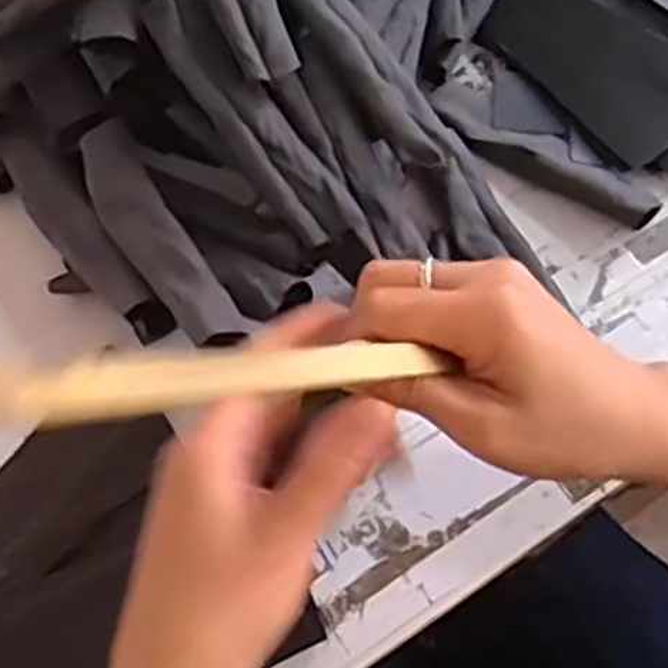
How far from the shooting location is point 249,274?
442mm

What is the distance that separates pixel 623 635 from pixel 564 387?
311 millimetres

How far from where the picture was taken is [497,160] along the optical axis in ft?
1.721

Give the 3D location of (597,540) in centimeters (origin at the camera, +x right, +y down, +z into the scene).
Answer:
(17.1, 13.0, 59.5)

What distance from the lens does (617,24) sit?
547mm

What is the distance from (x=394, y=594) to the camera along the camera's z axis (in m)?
0.430

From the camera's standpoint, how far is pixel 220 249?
45.0cm

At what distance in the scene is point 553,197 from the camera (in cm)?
51.5

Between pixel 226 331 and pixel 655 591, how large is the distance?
348 mm

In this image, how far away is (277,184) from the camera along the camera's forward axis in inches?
17.25

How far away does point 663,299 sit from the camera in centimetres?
48.8

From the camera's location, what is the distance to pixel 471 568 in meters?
0.435

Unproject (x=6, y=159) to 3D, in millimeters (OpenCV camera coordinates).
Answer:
(-194, -105, 509)

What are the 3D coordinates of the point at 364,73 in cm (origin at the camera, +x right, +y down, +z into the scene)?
(1.6, -13.6, 44.2)

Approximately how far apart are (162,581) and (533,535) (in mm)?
207
